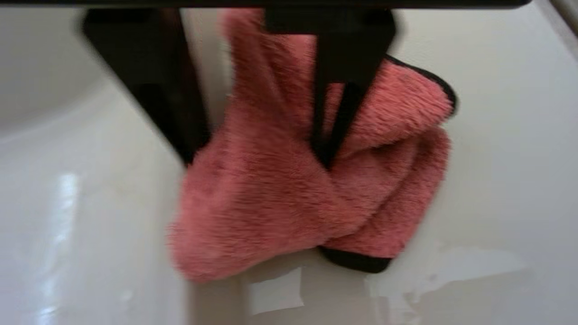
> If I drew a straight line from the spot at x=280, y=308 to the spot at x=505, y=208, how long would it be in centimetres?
About 13.9 cm apart.
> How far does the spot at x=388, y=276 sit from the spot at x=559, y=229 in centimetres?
Approximately 9.7 cm.
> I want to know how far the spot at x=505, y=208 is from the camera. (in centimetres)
It's 16.6 cm away.
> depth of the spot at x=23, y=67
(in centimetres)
Its depth is about 24.8 cm.
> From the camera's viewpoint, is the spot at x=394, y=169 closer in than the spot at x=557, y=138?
yes
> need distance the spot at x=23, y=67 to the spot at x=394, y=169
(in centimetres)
That's roughly 31.0 cm.
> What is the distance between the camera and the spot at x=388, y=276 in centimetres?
The depth is 16.2 cm.
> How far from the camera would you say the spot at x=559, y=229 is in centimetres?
I'd say 15.8 cm.
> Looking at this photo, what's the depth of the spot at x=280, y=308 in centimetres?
Estimated at 15.5 cm.
